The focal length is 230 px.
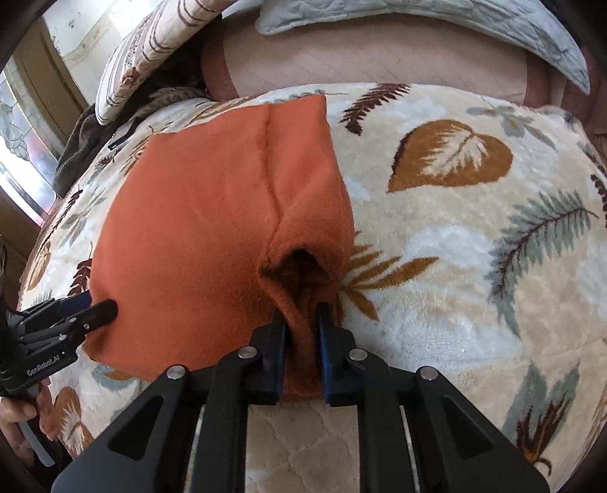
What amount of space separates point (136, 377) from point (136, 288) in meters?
0.074

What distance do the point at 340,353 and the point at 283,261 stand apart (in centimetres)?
4.8

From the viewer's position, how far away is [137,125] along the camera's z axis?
0.421 m

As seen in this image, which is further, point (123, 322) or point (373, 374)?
point (123, 322)

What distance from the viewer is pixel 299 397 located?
111 millimetres

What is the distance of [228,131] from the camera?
20.4cm

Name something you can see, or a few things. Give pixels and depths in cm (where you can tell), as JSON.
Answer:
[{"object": "blanket", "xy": [474, 235], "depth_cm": 13.5}, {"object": "window", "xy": [23, 125]}]

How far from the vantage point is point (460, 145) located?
7.22 inches

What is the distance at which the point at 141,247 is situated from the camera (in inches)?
5.97

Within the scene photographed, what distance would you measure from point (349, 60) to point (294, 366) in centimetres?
45.4

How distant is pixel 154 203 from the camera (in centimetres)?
17.2

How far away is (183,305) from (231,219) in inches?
2.50

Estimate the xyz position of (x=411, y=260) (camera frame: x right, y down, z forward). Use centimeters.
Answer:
(7.2, 0.7, 14.0)

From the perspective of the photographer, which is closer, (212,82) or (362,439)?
(362,439)

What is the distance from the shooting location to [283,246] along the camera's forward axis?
0.344ft

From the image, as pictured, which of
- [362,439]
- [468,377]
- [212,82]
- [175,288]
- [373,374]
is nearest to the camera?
[362,439]

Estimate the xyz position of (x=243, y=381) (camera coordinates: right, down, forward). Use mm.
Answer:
(-19, 44, 67)

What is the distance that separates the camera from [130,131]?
0.404m
